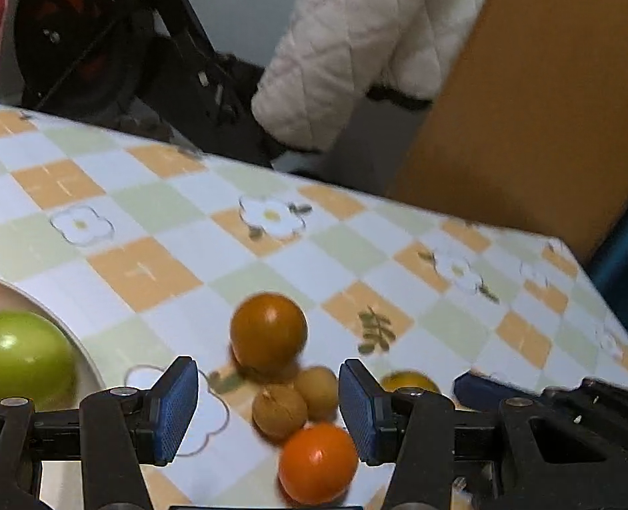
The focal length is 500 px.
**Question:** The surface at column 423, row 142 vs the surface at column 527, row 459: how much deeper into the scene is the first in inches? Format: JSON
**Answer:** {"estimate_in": 23.2}

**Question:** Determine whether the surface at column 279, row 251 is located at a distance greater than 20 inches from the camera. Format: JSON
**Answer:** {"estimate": false}

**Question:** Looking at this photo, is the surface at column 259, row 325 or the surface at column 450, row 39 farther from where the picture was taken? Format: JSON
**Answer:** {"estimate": "surface at column 450, row 39"}

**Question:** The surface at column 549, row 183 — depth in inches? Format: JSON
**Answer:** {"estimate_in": 24.7}

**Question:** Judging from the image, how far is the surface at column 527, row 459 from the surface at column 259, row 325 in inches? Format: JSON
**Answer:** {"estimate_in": 7.8}

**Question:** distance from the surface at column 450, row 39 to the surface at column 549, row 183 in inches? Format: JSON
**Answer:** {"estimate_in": 11.6}

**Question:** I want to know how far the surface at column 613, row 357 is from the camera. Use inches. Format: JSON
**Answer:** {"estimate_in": 17.6}

